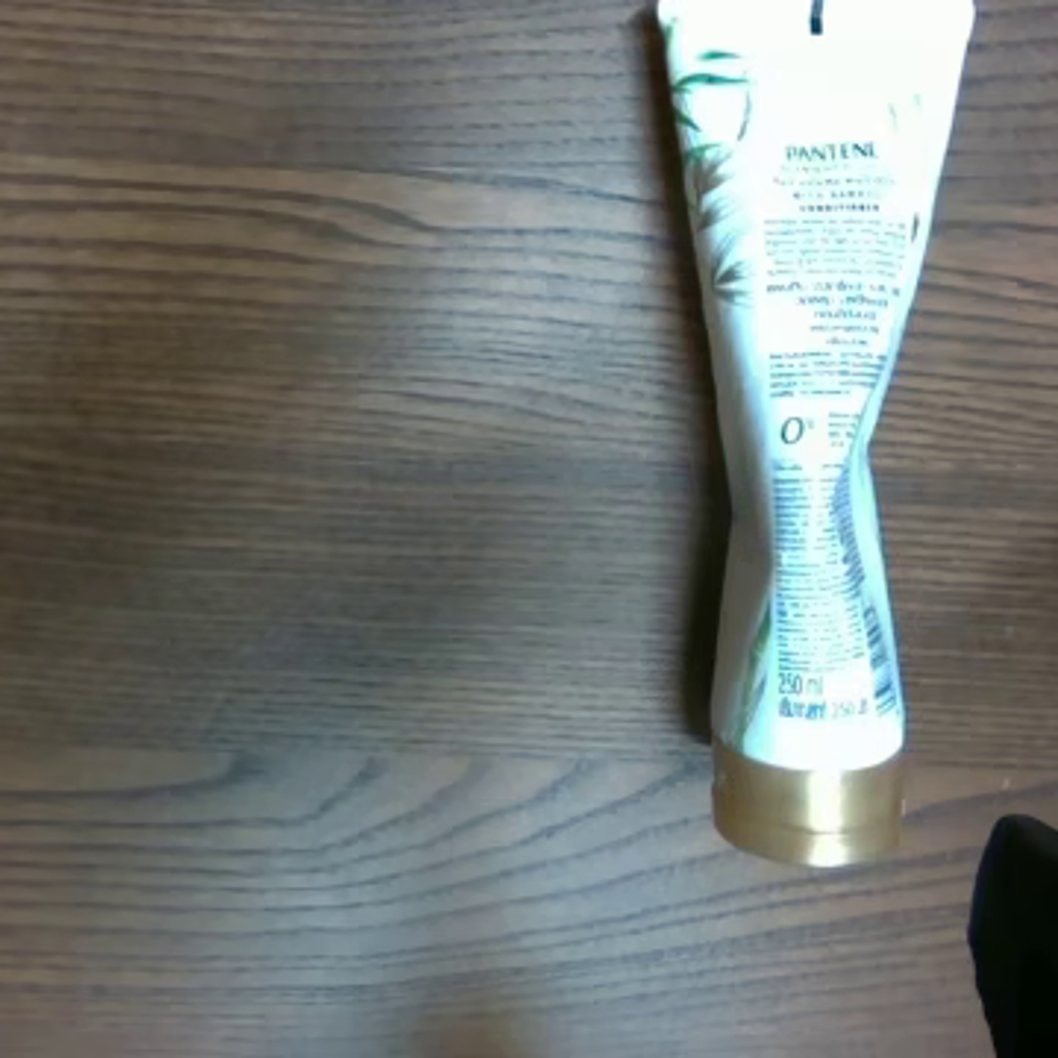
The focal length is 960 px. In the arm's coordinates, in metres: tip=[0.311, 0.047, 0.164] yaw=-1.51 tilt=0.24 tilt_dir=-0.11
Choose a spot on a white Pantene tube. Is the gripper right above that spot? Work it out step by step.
White Pantene tube: at (815, 86)
Spot straight below the gripper: (427, 518)
Offset right in the picture ≈ 0.090 m
Offset up in the picture ≈ 0.109 m
Picture right, in the arm's axes = (cos(yaw), sin(yaw)) = (cos(-1.51), sin(-1.51)) = (0.061, -0.998)
Picture up, in the arm's axes = (-sin(yaw), cos(yaw)) = (0.998, 0.061)
Move = offset right × picture right + offset up × picture up = 0.090 × (0.061, -0.998) + 0.109 × (0.998, 0.061) = (0.114, -0.083) m
New position = tip + move = (0.311, 0.047) + (0.114, -0.083) = (0.425, -0.036) m
Distance to move = √(0.114² + (-0.083)²) = 0.141 m
Lined up (within 0.02 m)? 0.141 ≥ 0.02, so no
